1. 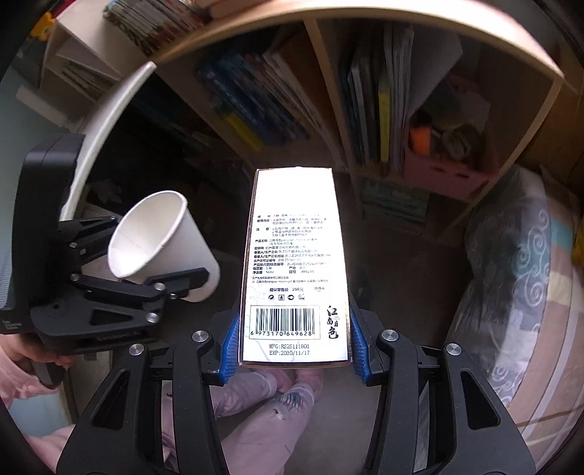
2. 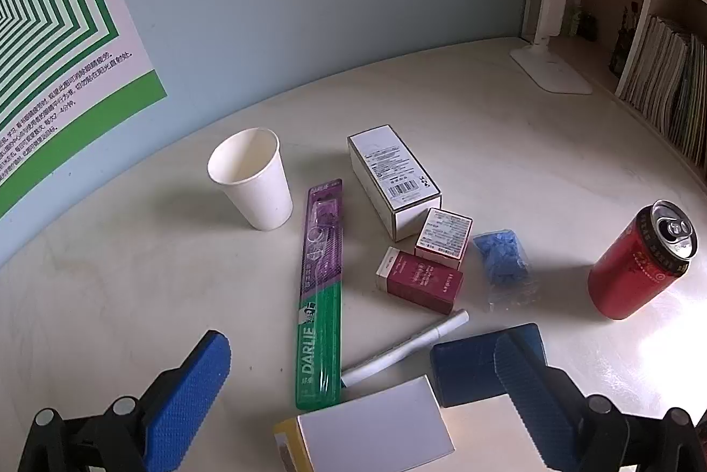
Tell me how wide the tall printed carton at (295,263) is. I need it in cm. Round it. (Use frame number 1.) ~4cm
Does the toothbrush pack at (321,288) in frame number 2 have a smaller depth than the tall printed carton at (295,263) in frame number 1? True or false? false
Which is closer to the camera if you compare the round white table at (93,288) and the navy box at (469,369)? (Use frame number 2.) the navy box
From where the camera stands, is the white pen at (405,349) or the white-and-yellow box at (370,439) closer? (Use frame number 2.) the white-and-yellow box
